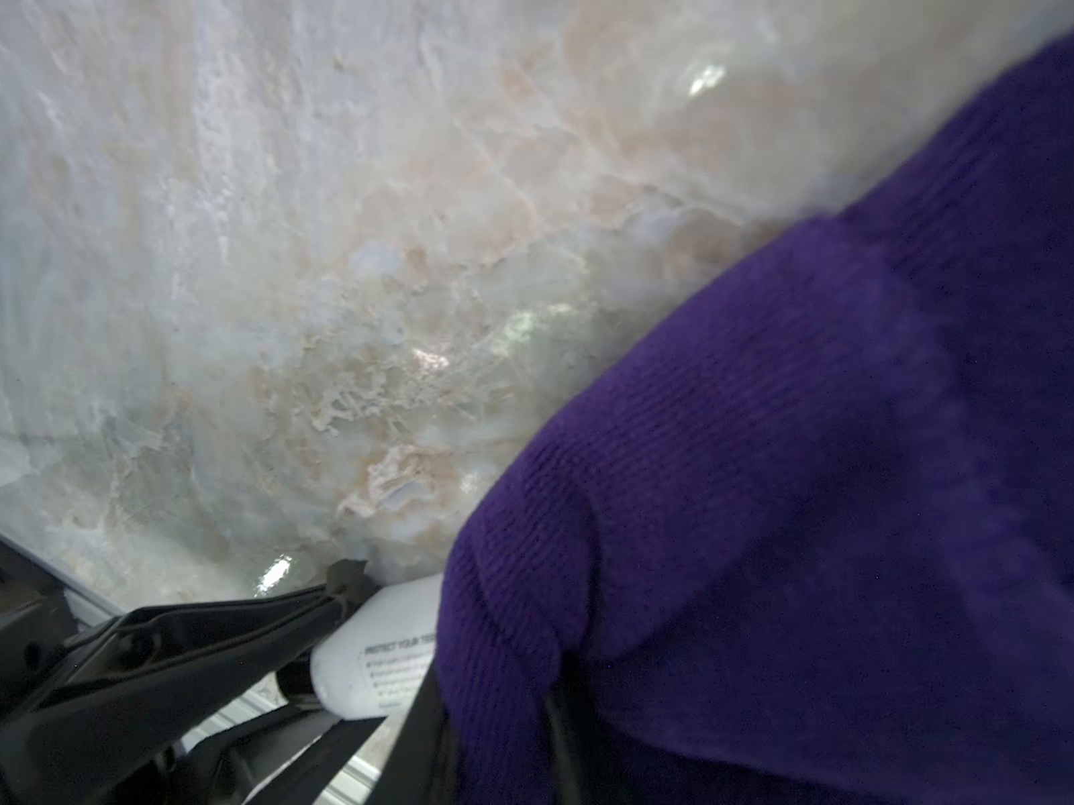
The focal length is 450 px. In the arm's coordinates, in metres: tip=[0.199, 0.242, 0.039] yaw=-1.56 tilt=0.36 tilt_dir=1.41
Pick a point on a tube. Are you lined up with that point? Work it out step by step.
Tube: pixel (372, 663)
Going straight down, the gripper lands at: (557, 563)
Offset right in the image ≈ -0.045 m
Offset up in the image ≈ -0.026 m
Image right, in the arm's axes = (cos(yaw), sin(yaw)) = (cos(-1.56), sin(-1.56)) = (0.011, -1.000)
Image up, in the arm's axes = (-sin(yaw), cos(yaw)) = (1.000, 0.011)
Move = offset right · image right + offset up · image up = -0.045 · (0.011, -1.000) + (-0.026) · (1.000, 0.011) = (-0.026, 0.045) m
New position = tip + move = (0.199, 0.242) + (-0.026, 0.045) = (0.173, 0.287) m
Distance to move = √((-0.026)² + 0.045²) = 0.052 m
Lined up (within 0.02 m)? 0.052 ≥ 0.02, so no
